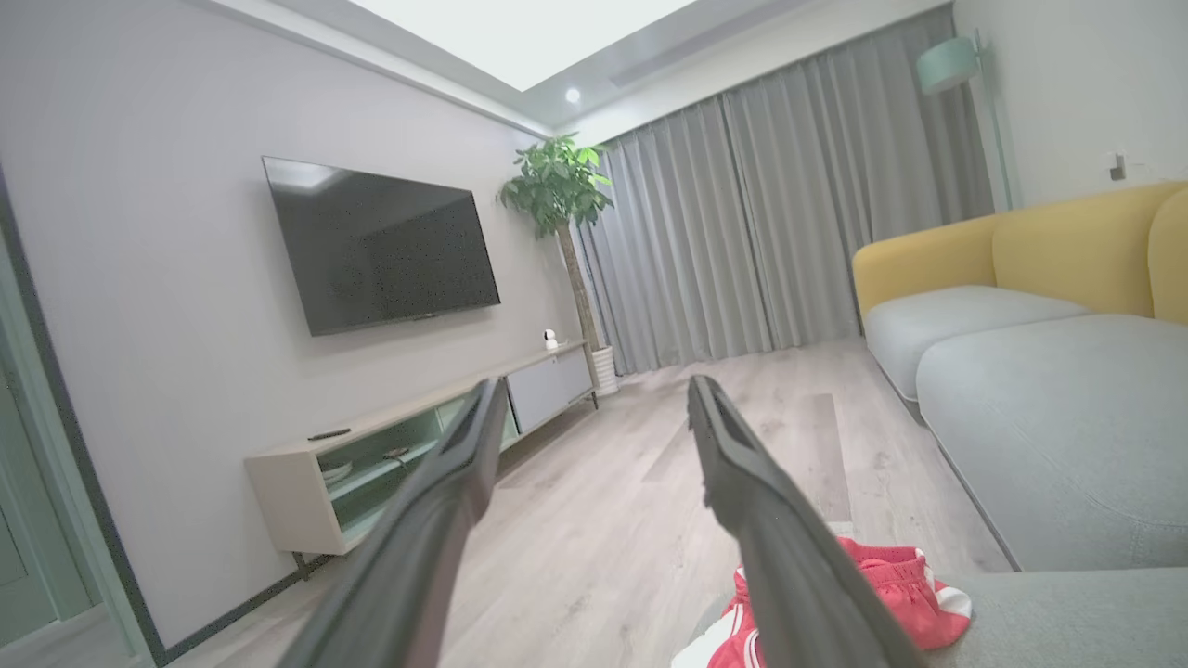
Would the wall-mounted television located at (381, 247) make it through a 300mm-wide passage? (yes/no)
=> No.
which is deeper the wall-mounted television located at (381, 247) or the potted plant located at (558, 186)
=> The potted plant.
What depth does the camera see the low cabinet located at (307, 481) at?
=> 147.2cm.
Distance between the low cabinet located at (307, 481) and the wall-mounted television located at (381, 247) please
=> 113.6cm.
